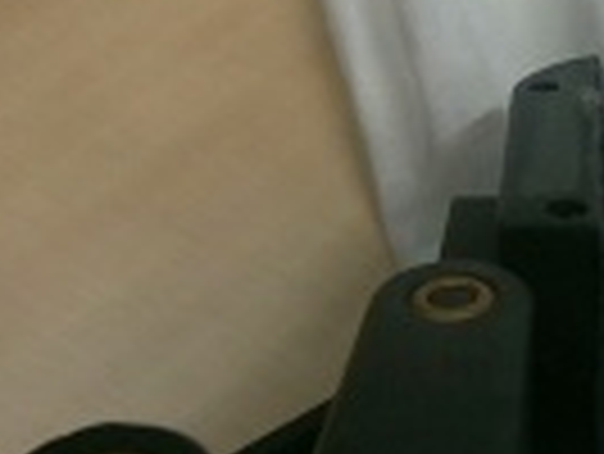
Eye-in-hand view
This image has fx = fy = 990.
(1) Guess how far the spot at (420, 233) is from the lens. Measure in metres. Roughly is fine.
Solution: Approx. 0.14 meters.
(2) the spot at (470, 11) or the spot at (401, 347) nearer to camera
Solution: The spot at (401, 347).
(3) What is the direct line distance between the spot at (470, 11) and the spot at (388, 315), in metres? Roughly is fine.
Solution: Approx. 0.07 meters.
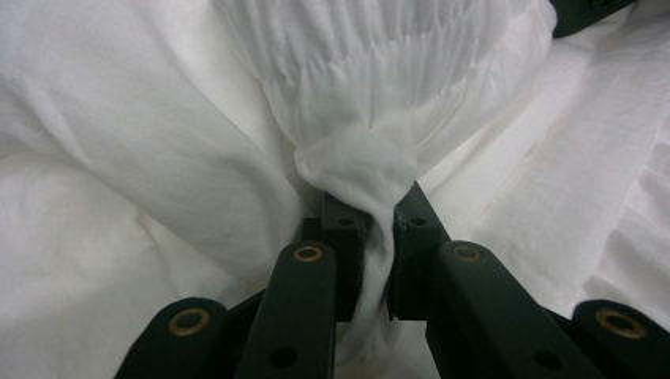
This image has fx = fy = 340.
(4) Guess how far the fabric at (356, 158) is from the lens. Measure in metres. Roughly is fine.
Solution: Approx. 0.09 meters.
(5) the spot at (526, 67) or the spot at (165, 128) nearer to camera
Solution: The spot at (165, 128).
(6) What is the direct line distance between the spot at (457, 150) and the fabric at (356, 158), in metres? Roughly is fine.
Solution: Approx. 0.07 meters.
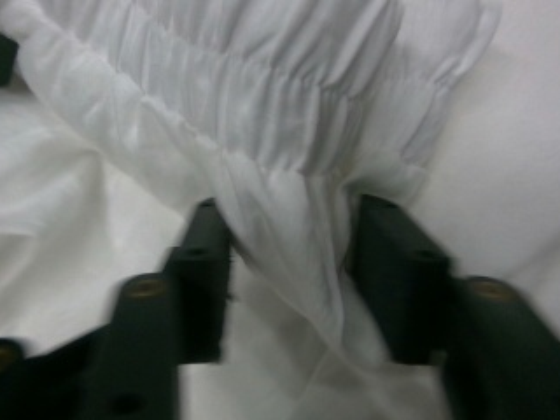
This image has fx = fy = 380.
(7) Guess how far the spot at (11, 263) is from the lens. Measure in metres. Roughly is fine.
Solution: Approx. 0.15 meters.
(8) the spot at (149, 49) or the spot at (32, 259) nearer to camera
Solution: The spot at (149, 49).
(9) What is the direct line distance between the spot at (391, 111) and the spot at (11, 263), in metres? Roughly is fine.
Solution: Approx. 0.15 meters.
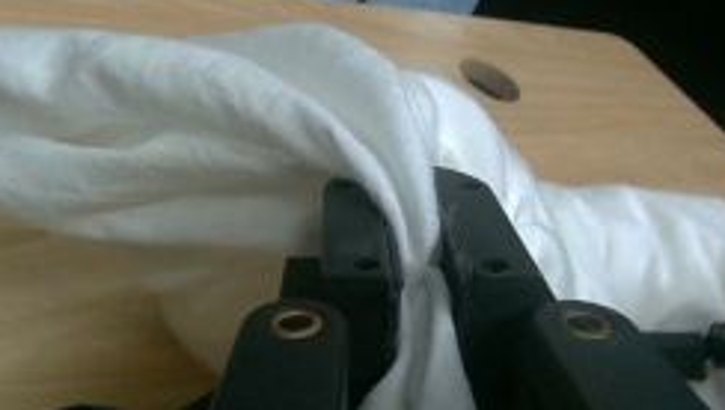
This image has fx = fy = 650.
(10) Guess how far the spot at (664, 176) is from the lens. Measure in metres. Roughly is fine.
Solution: Approx. 0.48 meters.
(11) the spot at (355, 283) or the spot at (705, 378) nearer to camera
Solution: The spot at (355, 283).
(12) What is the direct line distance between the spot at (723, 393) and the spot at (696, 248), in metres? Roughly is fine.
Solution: Approx. 0.07 meters.
